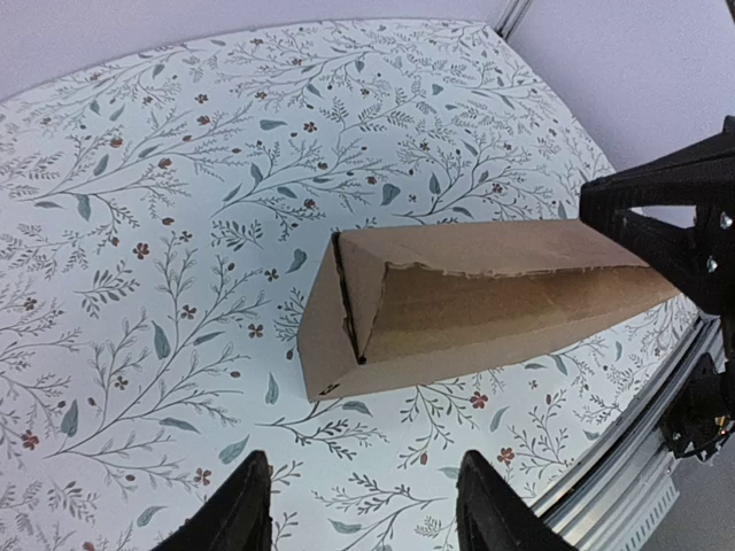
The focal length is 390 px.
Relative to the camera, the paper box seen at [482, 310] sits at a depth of 6.4 in.
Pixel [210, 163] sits 15.2 in from the camera.
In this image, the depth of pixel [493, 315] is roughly 6.5 in.
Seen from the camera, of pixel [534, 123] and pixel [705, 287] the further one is pixel [534, 123].
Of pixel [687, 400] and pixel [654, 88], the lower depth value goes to pixel [687, 400].
